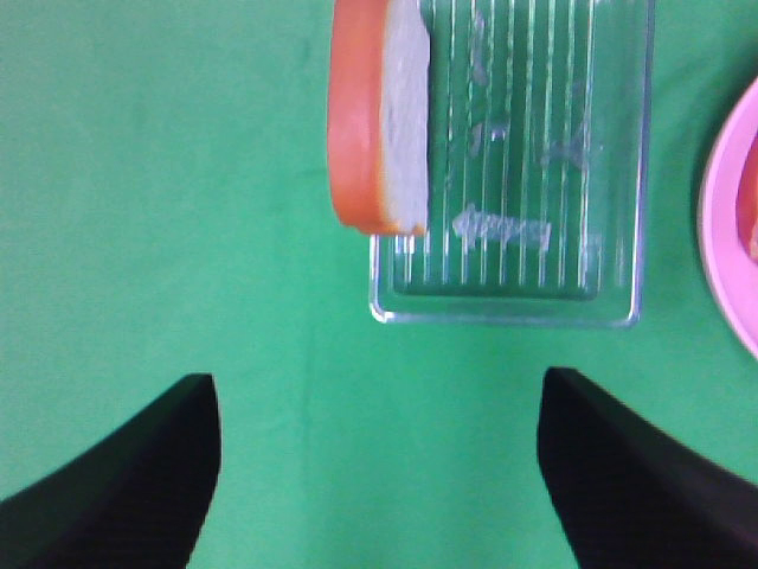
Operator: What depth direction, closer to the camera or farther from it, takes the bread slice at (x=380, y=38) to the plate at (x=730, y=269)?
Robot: Farther
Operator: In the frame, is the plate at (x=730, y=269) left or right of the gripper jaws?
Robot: Right
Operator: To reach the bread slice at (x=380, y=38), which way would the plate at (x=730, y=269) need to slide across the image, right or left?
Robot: Left
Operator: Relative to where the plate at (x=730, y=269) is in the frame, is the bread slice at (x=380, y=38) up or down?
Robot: Up
